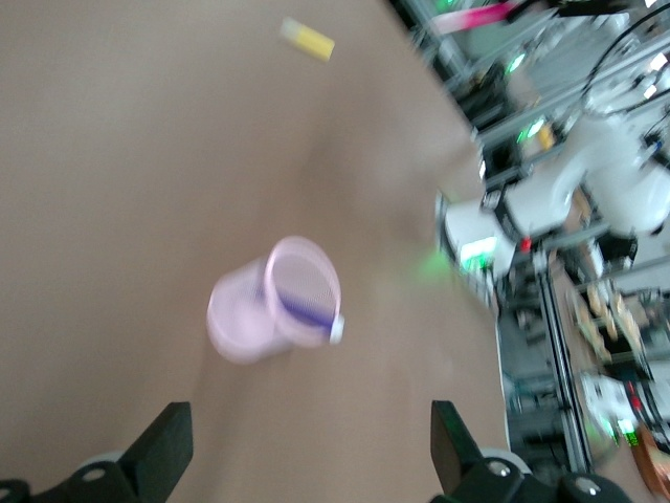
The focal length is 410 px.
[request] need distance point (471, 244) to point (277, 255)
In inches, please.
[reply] 25.6
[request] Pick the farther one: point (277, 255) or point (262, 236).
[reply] point (262, 236)
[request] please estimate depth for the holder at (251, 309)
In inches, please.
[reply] 14.3
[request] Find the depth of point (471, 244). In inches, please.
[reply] 35.9
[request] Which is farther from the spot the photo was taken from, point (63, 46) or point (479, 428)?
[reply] point (479, 428)
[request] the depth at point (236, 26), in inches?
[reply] 23.9
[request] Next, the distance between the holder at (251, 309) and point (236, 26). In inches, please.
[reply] 18.5
